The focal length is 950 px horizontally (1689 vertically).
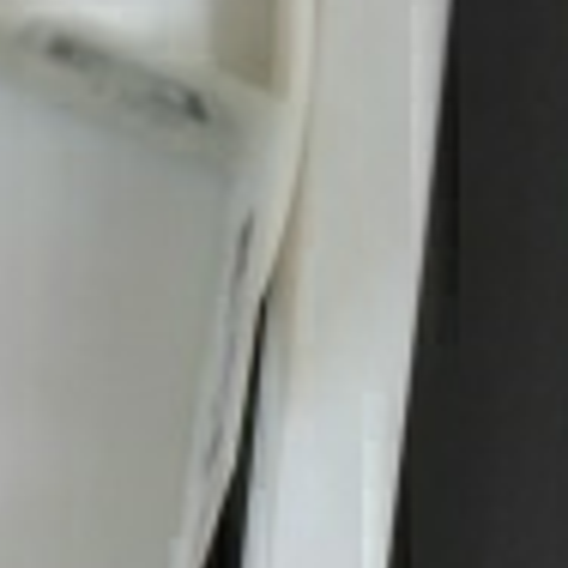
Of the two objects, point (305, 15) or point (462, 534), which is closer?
point (305, 15)

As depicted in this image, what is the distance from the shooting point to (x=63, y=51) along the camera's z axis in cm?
12.6

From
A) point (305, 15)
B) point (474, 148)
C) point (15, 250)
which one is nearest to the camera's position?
point (15, 250)

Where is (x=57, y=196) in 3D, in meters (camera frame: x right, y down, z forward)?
(-0.022, -0.005, 0.090)

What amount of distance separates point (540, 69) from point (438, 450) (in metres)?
0.047

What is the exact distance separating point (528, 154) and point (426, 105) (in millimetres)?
43

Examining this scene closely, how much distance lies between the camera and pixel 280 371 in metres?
0.170

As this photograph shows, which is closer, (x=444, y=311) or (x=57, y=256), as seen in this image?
(x=57, y=256)

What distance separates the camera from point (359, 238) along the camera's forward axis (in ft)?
0.529

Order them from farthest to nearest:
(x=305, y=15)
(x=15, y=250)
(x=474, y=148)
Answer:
(x=474, y=148) → (x=305, y=15) → (x=15, y=250)

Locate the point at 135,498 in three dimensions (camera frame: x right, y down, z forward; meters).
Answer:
(-0.015, 0.012, 0.095)

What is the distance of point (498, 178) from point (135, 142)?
11.8 centimetres

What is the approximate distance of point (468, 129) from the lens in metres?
0.192

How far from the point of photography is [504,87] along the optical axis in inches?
7.58

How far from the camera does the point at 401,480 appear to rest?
199mm

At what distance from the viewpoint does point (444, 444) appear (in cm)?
20.0

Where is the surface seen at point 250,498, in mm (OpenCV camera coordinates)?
(-7, 24, 190)

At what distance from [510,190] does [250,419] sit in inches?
2.25

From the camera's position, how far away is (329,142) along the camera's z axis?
6.23 inches

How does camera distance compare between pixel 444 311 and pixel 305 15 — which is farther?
pixel 444 311

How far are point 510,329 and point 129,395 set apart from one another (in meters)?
0.121

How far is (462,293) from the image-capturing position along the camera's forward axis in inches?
7.73

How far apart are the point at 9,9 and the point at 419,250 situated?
7.6 cm
